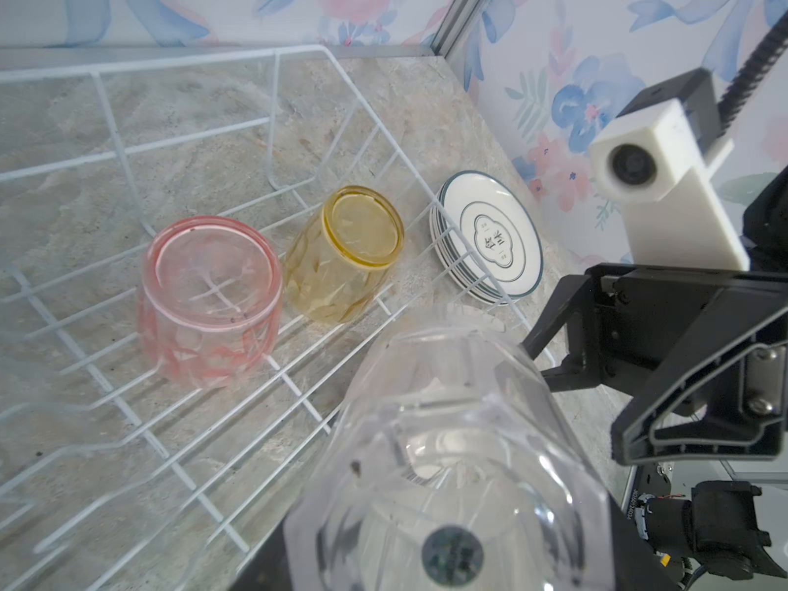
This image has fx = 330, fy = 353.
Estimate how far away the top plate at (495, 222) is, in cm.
43.6
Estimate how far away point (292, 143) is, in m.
0.36
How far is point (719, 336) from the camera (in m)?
0.12
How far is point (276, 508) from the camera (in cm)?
24.9
